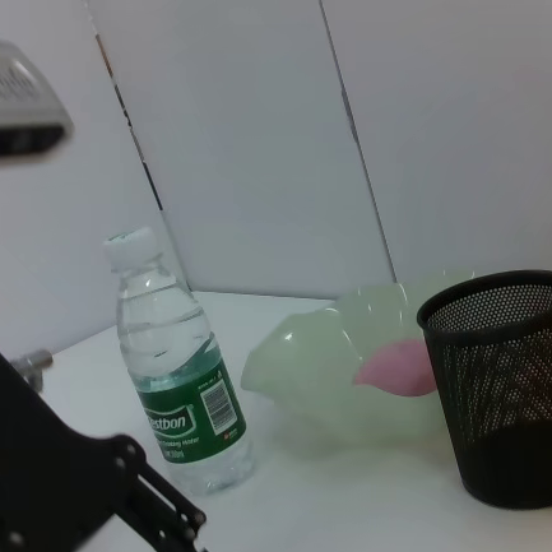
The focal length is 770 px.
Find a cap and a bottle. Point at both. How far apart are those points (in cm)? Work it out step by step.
Cap: pixel (129, 249), depth ≈ 47.2 cm
Bottle: pixel (168, 344), depth ≈ 48.3 cm
Gap in the image plane ≈ 6.3 cm
Depth gap = 48.3 - 47.2 = 1.1 cm
Total distance = √(gap in the image plane² + depth gap²) = √(6.3² + 1.1²) = 6.4 cm
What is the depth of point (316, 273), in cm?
84.7
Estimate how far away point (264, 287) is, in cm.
93.9
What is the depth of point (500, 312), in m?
0.43
